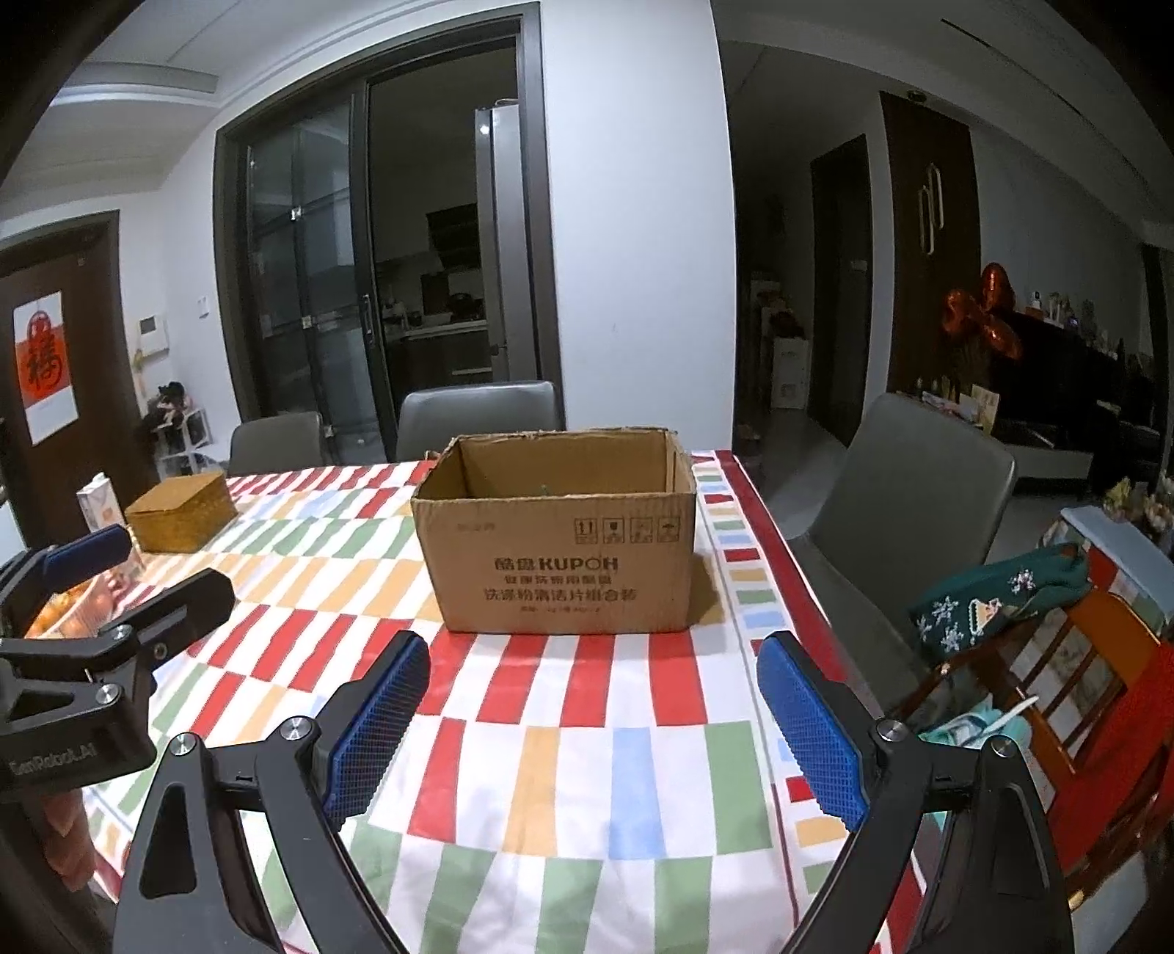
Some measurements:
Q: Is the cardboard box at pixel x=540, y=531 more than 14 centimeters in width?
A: Yes.
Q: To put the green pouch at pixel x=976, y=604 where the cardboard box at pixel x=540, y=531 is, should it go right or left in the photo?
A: Left.
